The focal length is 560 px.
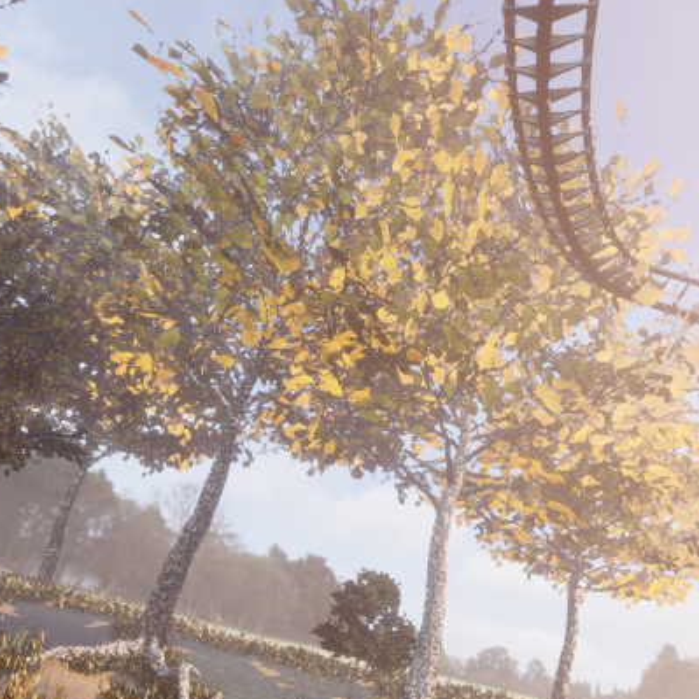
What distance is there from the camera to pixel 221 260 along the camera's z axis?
2515 centimetres

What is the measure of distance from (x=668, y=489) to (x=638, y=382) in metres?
9.81

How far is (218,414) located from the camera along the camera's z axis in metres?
39.7

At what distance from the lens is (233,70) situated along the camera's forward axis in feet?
108

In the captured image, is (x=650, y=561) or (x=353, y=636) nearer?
(x=353, y=636)

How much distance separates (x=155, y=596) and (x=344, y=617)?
9.58m

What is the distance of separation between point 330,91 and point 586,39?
70.9ft

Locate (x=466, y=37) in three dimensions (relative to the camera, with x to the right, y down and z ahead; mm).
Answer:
(6720, -18036, 36200)

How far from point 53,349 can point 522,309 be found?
2201 cm

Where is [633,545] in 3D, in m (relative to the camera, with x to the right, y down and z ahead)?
(14.56, 10.26, 29.04)

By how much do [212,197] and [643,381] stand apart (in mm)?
21191

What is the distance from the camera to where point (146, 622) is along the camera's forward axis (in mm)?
25969

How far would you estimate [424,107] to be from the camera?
37.8 metres

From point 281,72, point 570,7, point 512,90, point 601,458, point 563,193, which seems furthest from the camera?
point 281,72

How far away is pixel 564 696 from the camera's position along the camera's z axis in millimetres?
29834

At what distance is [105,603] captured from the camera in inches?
1408

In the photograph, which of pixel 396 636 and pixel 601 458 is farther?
pixel 601 458

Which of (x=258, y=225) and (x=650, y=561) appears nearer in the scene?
(x=258, y=225)

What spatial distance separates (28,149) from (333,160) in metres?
38.1

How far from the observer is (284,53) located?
35.4 m

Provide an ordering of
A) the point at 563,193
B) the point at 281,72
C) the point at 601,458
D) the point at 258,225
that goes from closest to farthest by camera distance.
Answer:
the point at 563,193 → the point at 258,225 → the point at 601,458 → the point at 281,72

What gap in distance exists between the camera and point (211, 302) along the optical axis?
4326 cm

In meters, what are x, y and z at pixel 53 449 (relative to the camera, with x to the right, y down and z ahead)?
(-14.21, 4.83, 25.47)
